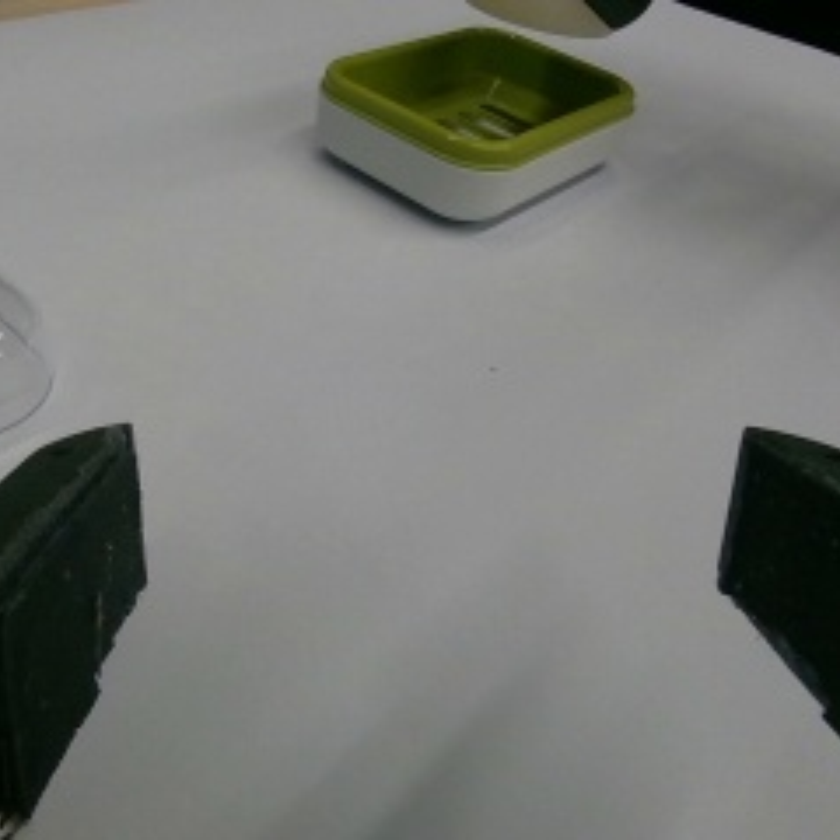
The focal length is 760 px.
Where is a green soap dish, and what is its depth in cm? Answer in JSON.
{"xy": [467, 113], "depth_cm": 36.5}
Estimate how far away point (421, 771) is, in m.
0.15
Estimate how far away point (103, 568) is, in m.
0.08
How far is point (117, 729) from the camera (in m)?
0.15
